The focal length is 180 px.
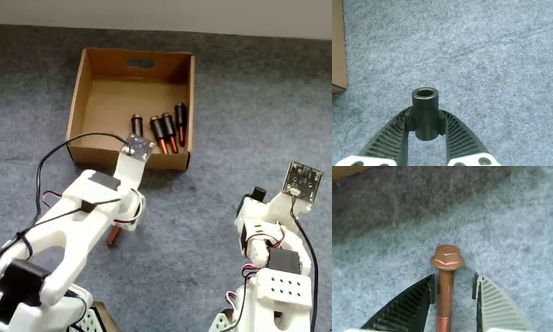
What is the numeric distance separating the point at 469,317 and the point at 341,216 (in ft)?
0.34

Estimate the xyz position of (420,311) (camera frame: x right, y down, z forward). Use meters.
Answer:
(-0.012, 0.034, 0.099)

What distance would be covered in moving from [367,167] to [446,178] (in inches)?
1.60

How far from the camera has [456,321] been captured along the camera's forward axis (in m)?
0.13

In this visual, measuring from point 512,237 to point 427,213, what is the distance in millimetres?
51

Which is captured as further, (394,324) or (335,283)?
(335,283)

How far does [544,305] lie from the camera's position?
0.418 ft

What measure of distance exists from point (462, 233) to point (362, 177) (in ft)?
0.20

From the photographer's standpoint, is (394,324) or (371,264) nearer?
(394,324)

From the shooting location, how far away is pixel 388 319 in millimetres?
85

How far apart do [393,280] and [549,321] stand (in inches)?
4.47

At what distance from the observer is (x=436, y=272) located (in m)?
0.12

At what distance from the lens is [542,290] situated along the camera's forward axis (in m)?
0.12

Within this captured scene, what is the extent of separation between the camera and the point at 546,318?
0.13 metres

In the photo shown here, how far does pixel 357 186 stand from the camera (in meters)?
0.10

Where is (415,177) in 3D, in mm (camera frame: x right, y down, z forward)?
(-14, -36, 95)

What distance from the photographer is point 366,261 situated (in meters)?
0.11

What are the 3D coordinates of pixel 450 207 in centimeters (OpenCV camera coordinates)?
(0.4, -2.3, 10.1)

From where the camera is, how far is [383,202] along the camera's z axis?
10.0cm

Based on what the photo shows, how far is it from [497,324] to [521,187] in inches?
2.72

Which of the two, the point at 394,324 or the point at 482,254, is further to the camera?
the point at 482,254
